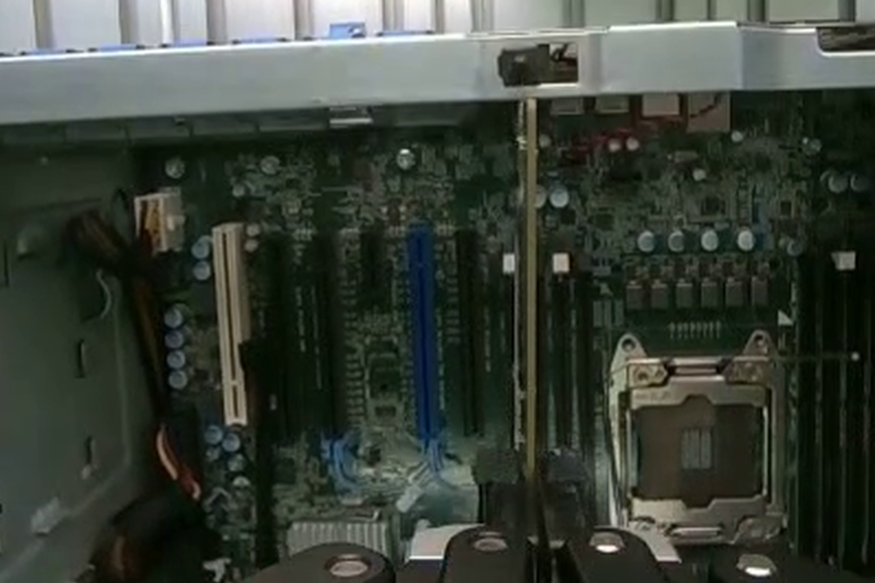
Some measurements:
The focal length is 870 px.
Give your best guess for how wide the square silver processor near column 695, row 421 is.
a: 1 in
b: 3 in
Answer: b
distance the square silver processor near column 695, row 421 and the motherboard near column 344, row 267
a: 2 in
b: 7 in
c: 4 in
d: 1 in
Answer: b
